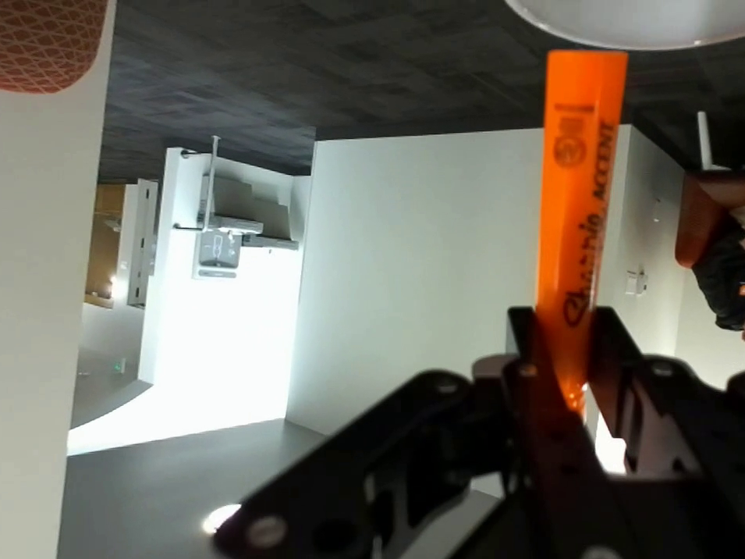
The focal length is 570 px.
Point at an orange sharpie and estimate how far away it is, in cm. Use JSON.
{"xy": [584, 96], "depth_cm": 12.7}
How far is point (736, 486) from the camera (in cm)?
8.4
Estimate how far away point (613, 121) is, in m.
0.13
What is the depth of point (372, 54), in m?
2.73
